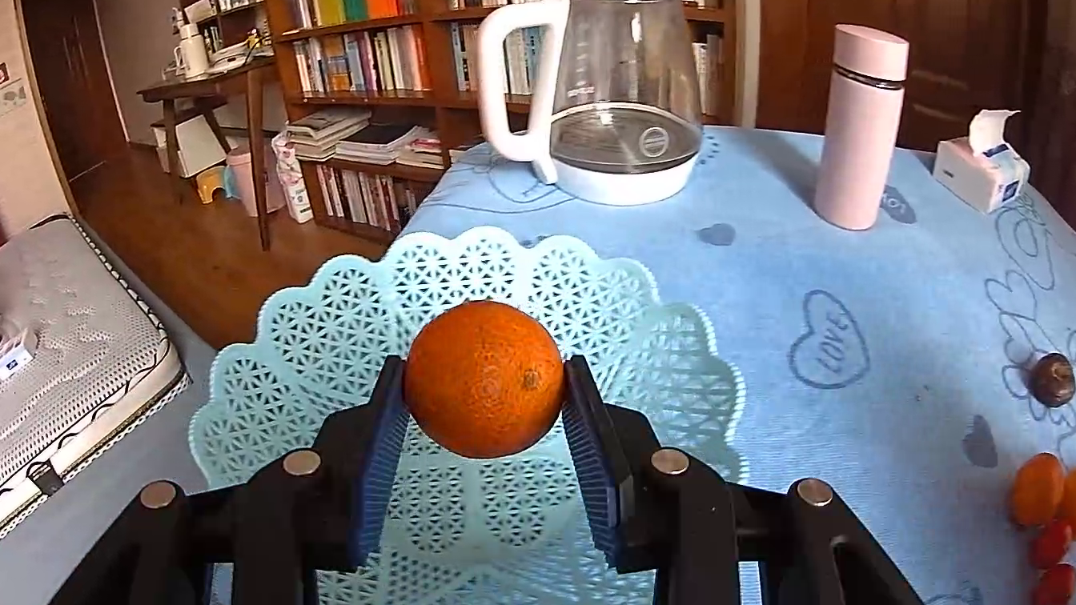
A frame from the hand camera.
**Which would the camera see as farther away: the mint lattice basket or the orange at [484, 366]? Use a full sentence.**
Of the pair the mint lattice basket and the orange at [484, 366], the one farther out is the mint lattice basket.

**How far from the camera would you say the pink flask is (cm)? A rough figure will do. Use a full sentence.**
Along the camera's viewing axis, the pink flask is 27 cm out.

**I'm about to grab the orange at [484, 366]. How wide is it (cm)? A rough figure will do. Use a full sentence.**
The orange at [484, 366] measures 4 cm across.

